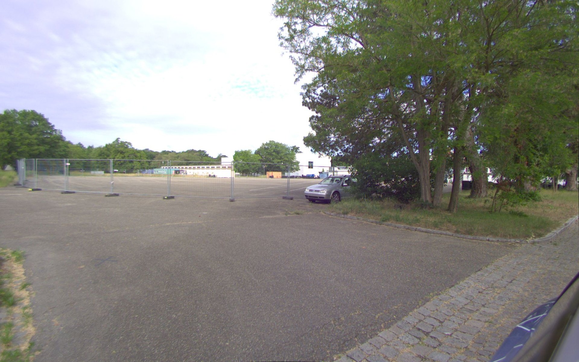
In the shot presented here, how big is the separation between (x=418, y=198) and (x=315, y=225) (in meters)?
5.91

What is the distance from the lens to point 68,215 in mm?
9614

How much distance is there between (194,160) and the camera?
15698 millimetres

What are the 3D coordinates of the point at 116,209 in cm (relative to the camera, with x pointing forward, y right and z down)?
(1135, -642, 115)

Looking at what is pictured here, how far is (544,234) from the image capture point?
8094 millimetres

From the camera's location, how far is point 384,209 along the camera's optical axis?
1087cm

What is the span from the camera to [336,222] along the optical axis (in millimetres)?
9521

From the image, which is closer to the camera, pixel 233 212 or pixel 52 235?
pixel 52 235

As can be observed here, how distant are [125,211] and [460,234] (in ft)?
35.1

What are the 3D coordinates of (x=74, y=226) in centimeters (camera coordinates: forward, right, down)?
(788, -558, 123)

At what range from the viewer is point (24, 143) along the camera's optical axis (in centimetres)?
6013

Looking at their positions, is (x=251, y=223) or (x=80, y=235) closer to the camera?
(x=80, y=235)

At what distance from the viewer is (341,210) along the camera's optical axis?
11481 mm

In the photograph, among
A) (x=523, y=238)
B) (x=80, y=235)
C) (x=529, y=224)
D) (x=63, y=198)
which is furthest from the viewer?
(x=63, y=198)

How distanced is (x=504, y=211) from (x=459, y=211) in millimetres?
1653

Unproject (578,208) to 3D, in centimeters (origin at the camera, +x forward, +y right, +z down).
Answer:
(1464, 1434, 146)

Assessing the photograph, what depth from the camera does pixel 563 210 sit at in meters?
12.8

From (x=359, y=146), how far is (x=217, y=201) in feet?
34.9

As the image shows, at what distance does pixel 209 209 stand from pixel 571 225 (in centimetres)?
1306

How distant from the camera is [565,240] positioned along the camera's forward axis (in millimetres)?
7921

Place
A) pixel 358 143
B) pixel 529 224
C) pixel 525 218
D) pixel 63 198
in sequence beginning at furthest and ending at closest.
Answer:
pixel 358 143 > pixel 63 198 > pixel 525 218 > pixel 529 224

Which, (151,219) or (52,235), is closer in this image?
(52,235)

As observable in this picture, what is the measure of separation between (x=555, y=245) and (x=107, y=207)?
46.6 ft
